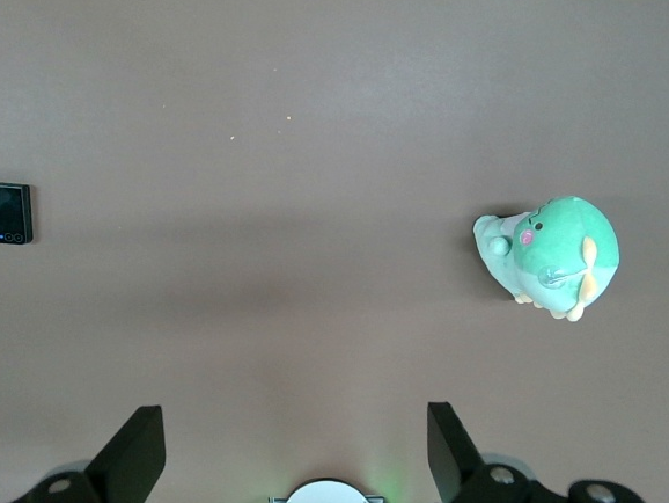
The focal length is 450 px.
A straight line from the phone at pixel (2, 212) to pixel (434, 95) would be 60.6 cm long.
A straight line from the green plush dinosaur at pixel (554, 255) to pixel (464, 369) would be 28.1 cm long.
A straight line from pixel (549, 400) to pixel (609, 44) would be 50.5 cm long.
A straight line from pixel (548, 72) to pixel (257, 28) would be 37.6 cm long.
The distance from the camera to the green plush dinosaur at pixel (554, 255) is 45.7 cm.
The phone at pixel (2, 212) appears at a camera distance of 60.2 cm.
